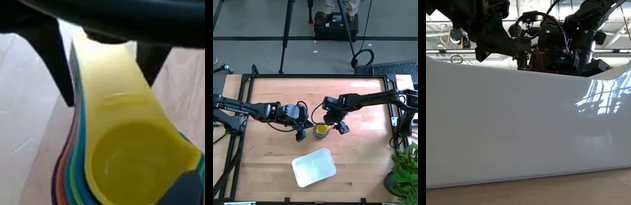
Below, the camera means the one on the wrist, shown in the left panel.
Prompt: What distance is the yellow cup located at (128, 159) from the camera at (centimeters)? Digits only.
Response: 20.7

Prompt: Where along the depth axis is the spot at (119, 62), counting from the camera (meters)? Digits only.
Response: 0.234

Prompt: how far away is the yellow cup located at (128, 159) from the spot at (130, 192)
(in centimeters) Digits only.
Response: 1.6

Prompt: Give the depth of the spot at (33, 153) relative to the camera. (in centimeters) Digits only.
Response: 28.2

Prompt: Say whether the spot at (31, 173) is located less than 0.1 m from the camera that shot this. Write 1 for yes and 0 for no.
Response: 0

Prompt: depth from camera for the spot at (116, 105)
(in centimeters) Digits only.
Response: 21.4

